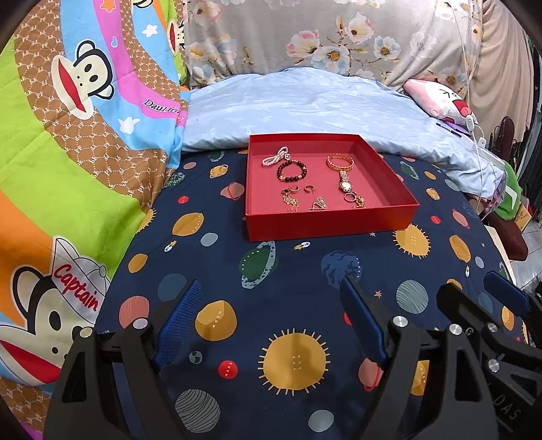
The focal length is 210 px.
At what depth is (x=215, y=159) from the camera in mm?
448

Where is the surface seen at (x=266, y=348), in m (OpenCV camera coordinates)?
(-0.004, 0.127, 0.183)

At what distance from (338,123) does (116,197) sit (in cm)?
53.0

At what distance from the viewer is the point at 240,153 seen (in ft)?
1.479

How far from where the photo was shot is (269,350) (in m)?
0.181

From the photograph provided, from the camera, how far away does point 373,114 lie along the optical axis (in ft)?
1.987

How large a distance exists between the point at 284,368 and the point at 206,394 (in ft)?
0.268

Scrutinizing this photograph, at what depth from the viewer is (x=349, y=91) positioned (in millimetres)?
806

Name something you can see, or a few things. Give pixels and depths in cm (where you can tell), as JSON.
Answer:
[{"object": "white bead bracelet", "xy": [276, 156]}, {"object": "dark bead bracelet", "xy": [291, 171]}, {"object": "cartoon-monkey blanket", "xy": [61, 163]}, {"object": "gold watch", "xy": [345, 183], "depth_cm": 35.1}, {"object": "gold bangle", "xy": [340, 162]}, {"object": "red tray", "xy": [329, 225], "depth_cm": 26.3}]

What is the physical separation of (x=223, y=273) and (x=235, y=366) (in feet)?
0.367

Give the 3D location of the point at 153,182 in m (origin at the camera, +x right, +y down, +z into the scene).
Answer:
(-0.227, -0.073, 0.365)

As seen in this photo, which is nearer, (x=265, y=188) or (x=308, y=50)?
(x=265, y=188)

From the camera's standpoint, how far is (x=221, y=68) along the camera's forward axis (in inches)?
37.40

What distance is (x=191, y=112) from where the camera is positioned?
1.905ft

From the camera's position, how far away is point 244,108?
1.868 feet

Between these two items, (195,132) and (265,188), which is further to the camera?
(195,132)

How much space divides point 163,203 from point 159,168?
0.079 meters

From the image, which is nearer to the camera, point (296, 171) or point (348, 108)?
point (296, 171)
